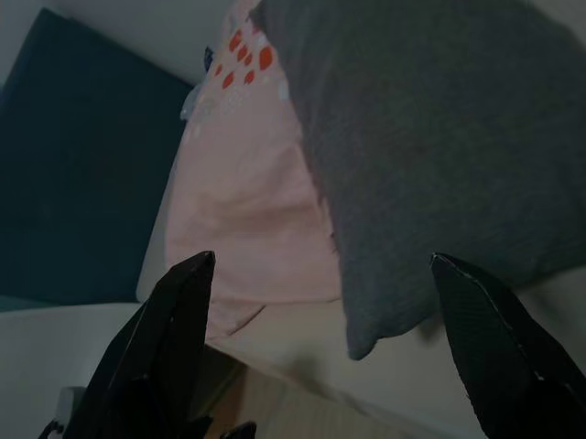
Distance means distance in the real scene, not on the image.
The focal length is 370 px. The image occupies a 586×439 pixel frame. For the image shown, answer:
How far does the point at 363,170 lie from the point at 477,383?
0.604 ft

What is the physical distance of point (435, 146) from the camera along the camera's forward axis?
238mm

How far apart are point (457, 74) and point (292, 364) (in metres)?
0.330

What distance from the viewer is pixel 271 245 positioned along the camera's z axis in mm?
464

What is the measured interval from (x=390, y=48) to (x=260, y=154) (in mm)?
196

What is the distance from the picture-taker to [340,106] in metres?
0.298

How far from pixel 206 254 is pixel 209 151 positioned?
1.523 ft

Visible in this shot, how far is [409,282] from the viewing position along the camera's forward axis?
216 mm

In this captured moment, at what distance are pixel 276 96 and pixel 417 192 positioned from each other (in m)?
0.299

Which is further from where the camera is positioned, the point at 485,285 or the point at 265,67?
the point at 265,67

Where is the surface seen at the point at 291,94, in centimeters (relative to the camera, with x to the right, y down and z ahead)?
(-0.1, -12.3, 37.7)

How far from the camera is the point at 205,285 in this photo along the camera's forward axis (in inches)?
4.03

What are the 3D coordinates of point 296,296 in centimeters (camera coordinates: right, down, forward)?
(0.4, 9.5, 43.1)

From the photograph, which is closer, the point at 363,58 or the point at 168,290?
the point at 168,290

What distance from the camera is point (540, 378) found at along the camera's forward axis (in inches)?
2.55

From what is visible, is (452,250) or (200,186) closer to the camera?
(452,250)

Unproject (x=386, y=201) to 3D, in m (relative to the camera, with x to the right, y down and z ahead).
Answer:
(0.060, -0.009, 0.236)

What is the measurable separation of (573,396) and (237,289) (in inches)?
17.54

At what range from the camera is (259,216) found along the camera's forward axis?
444 mm

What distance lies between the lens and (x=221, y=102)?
0.582 meters

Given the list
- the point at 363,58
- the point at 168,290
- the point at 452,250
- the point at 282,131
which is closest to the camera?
the point at 168,290

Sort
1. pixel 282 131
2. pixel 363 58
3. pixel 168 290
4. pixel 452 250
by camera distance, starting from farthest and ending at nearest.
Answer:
pixel 282 131 > pixel 363 58 > pixel 452 250 > pixel 168 290

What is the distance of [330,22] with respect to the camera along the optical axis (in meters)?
0.364
